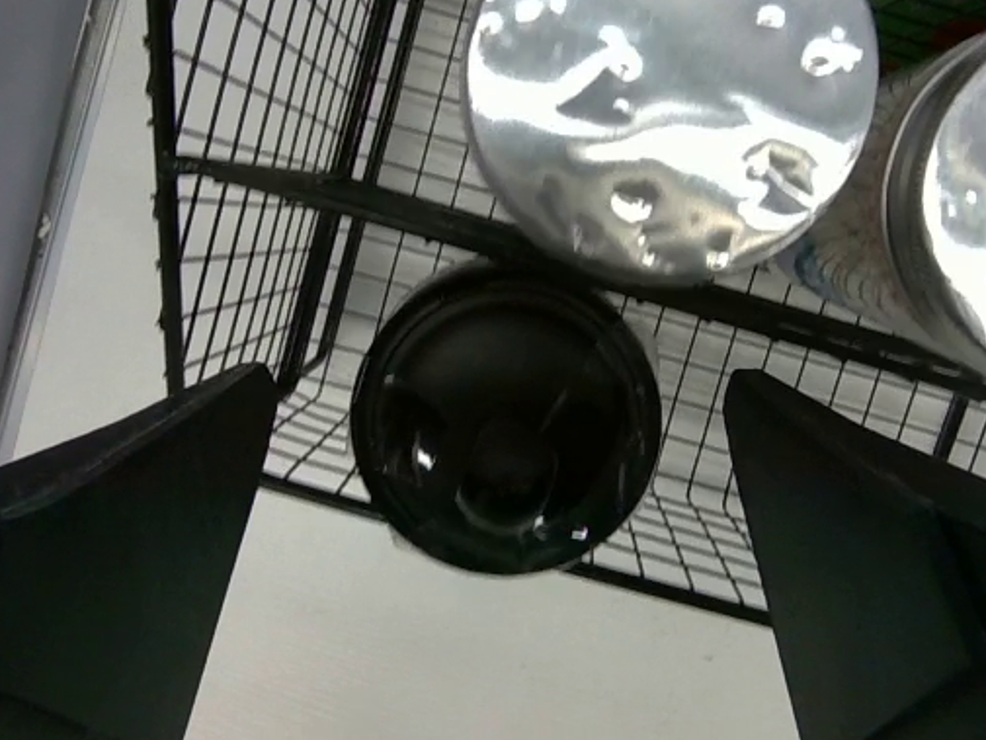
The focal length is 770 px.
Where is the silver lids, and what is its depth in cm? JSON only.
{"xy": [672, 69], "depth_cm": 10.2}
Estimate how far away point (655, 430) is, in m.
0.15
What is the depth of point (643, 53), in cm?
10.1
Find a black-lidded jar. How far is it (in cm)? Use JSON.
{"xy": [506, 416], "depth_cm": 14.4}
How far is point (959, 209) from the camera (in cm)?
10.7
